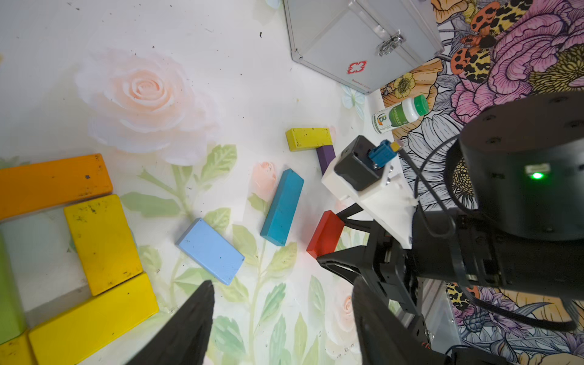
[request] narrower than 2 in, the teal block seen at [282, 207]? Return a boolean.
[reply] true
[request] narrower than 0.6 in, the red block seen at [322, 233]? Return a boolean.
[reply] false
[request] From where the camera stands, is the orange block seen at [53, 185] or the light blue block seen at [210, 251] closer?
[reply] That would be the orange block.
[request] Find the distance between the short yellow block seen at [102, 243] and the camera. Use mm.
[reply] I'd say 145 mm.
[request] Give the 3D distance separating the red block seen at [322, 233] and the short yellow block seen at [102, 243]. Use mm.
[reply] approx 213 mm
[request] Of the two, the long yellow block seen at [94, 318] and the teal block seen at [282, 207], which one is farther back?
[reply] I'd go with the teal block.
